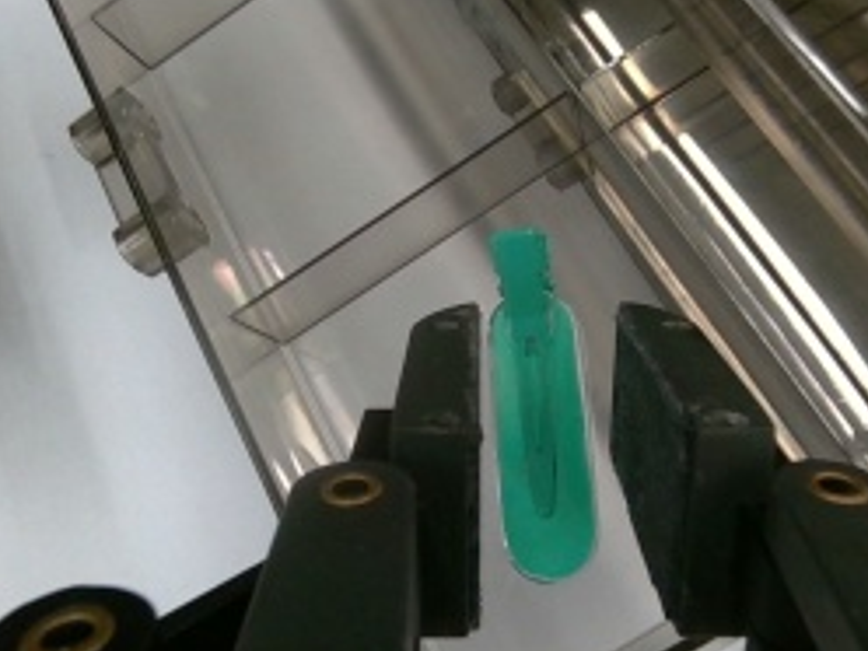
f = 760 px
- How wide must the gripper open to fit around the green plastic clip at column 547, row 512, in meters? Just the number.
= 0.011
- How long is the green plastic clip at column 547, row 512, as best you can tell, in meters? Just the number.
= 0.044
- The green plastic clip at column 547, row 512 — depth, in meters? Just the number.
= 0.096
